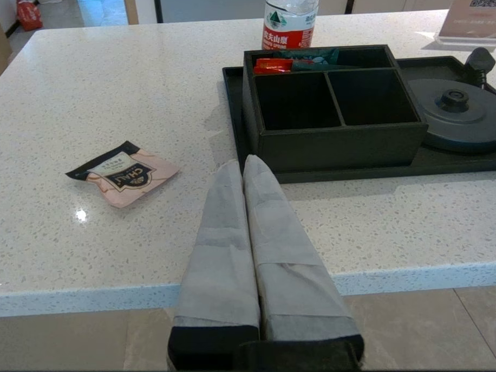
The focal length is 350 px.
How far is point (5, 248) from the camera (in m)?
0.33
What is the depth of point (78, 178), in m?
0.37
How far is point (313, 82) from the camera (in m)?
0.38
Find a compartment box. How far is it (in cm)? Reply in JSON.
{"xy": [335, 119], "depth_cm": 35.0}
